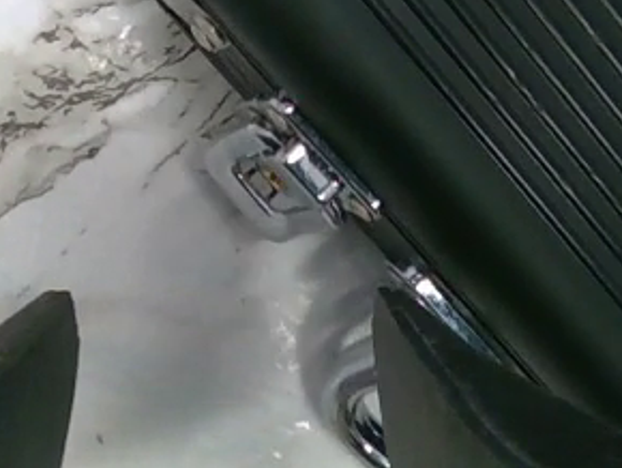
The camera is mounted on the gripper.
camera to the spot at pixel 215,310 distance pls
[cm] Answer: 19.2 centimeters
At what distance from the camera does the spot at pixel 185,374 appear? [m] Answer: 0.192 meters
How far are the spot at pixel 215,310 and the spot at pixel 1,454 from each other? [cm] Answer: 9.1 centimeters
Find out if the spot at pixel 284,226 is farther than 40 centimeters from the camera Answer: no
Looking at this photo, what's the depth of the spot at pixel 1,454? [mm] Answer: 102 millimeters
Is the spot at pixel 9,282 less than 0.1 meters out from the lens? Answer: no
